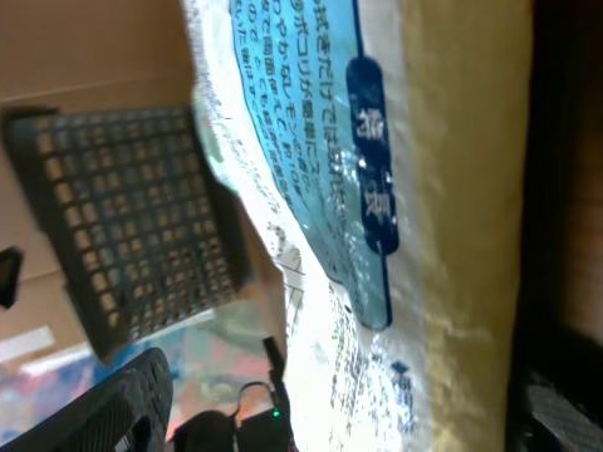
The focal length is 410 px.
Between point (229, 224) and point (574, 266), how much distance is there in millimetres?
667

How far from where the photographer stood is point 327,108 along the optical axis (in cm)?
7.0

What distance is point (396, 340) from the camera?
0.079m

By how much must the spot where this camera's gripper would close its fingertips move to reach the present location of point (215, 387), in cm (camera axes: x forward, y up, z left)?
(110.0, -43.3, 25.2)

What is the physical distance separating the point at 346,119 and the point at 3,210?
1.097 meters

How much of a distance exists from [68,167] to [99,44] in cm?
44.9

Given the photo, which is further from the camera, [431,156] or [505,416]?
[505,416]

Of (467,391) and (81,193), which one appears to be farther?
(81,193)

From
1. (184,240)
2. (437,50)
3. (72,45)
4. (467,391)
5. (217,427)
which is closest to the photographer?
(437,50)

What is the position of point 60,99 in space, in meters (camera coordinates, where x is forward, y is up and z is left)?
(0.913, 0.276, 0.524)

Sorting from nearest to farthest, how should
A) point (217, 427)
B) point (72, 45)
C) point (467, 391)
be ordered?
point (467, 391)
point (217, 427)
point (72, 45)

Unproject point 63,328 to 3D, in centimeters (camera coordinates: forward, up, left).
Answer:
(105.2, -25.7, 59.5)

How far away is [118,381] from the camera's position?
0.079 meters

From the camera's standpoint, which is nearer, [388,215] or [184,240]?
[388,215]

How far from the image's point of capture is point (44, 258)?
0.988m

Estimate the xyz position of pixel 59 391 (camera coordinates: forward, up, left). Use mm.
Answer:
(1079, -425, 621)

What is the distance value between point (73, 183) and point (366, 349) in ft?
2.029

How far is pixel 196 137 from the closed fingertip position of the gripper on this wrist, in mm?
602

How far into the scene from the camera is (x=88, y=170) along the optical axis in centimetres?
60.0

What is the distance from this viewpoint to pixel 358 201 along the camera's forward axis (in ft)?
0.235

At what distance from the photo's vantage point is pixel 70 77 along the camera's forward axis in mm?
905

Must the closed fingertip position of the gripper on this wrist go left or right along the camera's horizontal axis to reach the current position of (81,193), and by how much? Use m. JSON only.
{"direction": "left", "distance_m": 0.323}

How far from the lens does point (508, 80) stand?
0.193ft

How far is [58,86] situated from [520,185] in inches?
41.45

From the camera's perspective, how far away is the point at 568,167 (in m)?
0.059

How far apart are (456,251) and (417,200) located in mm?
11

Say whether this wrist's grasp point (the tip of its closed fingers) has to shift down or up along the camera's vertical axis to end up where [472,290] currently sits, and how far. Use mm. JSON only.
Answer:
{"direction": "up", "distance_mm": 23}
